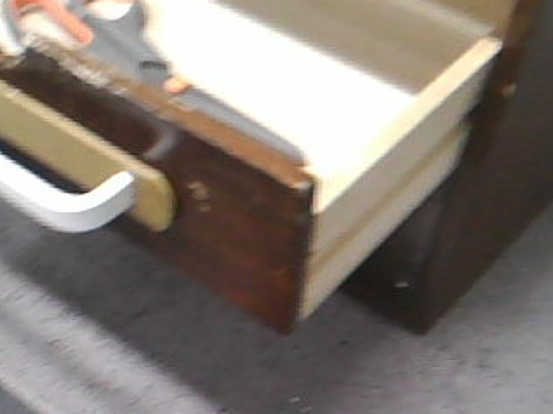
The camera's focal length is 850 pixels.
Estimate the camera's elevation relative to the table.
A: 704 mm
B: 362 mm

B

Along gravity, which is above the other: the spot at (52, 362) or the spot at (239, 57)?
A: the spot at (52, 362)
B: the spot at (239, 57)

B

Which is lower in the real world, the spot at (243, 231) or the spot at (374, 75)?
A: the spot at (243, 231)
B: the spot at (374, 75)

B

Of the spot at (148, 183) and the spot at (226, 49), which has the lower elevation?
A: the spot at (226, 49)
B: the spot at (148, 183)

A

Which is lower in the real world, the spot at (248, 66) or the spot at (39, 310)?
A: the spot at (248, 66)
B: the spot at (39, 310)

B

